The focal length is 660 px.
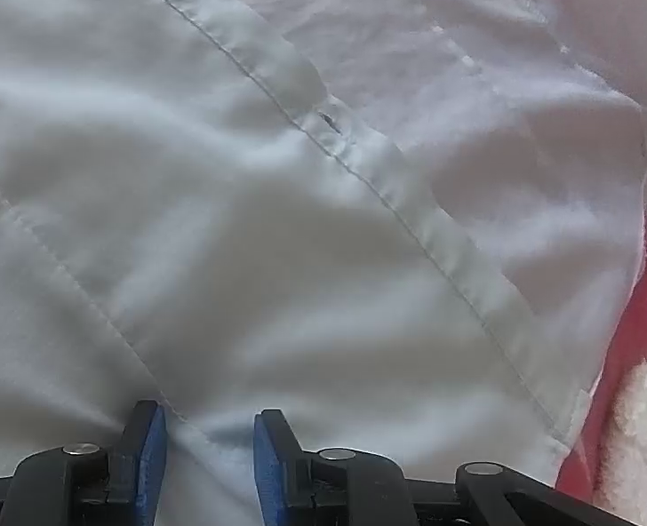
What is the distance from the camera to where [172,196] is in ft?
0.533

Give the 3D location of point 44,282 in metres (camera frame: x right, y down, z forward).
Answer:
(-0.060, 0.004, 0.136)

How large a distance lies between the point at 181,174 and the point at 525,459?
5.28 inches

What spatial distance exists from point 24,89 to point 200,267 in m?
0.063

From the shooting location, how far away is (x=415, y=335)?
190mm

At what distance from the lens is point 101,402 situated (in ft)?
0.440

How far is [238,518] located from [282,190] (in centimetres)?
8.8

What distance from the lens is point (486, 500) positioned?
0.088 meters

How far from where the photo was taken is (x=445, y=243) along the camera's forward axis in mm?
207

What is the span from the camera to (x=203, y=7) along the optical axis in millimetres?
194

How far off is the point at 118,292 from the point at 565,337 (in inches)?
6.22

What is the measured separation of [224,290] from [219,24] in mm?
88

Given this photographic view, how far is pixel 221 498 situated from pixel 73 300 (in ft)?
0.182

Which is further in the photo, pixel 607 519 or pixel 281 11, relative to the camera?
pixel 281 11

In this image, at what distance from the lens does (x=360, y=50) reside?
227 mm

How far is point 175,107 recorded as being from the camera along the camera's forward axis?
0.569 ft

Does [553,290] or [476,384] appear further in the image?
[553,290]

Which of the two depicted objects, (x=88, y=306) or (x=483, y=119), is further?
(x=483, y=119)

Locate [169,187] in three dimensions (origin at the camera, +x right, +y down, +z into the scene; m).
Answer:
(-0.038, -0.019, 0.163)

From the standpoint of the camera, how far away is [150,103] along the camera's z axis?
169 mm

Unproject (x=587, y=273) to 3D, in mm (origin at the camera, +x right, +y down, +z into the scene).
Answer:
(103, 4, 244)

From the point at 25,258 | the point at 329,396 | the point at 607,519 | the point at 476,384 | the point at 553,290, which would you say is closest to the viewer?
the point at 607,519

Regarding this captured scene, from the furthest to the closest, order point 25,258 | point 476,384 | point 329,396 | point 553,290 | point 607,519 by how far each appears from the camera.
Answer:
point 553,290 → point 476,384 → point 329,396 → point 25,258 → point 607,519
